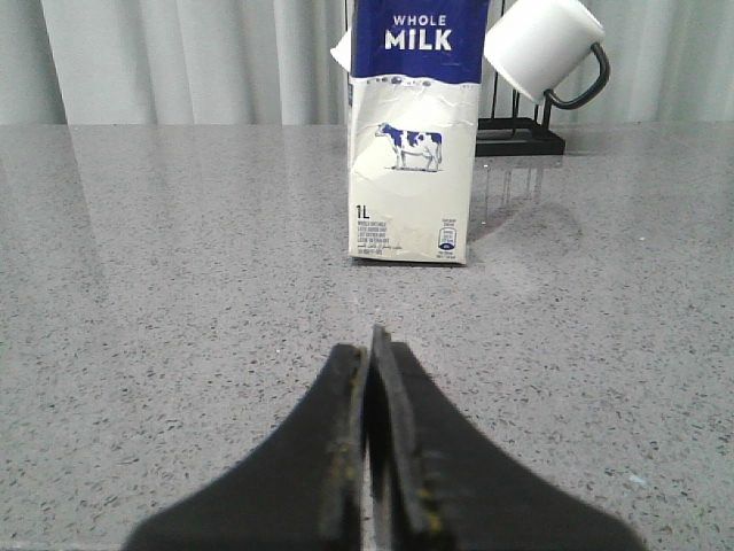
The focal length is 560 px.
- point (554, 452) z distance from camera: 21.0 cm
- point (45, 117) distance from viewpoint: 74.7 cm
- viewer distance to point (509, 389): 24.3 cm
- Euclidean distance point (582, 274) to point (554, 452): 15.7 cm
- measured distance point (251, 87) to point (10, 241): 41.5 cm
